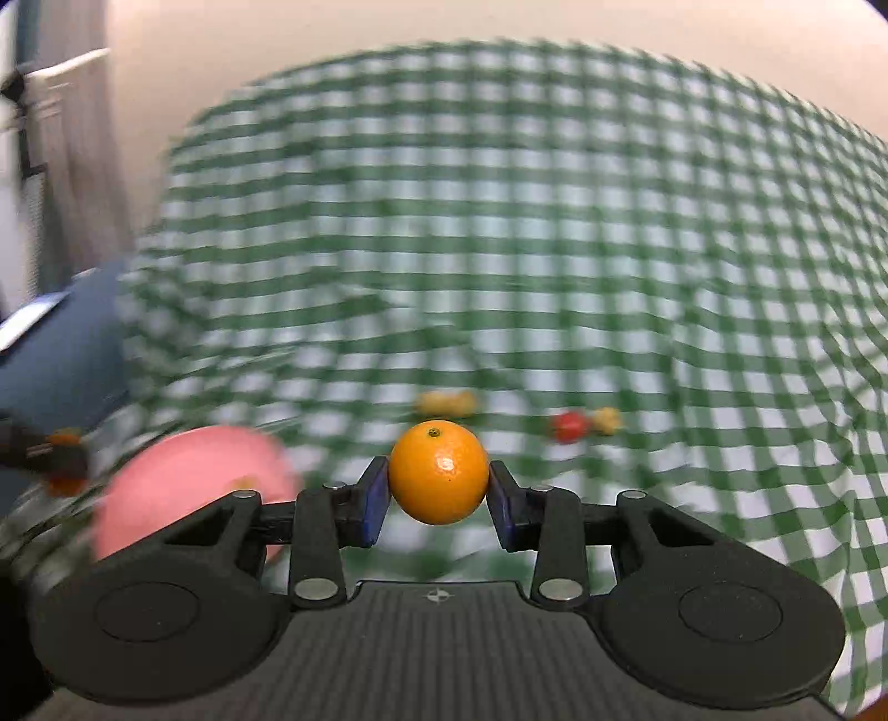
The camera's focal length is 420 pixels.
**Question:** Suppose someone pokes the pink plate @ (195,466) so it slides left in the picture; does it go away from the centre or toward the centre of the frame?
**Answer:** away from the centre

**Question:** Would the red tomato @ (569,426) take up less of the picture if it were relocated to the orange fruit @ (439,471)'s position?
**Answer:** no

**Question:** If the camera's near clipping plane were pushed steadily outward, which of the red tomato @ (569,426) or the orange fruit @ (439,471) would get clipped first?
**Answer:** the orange fruit

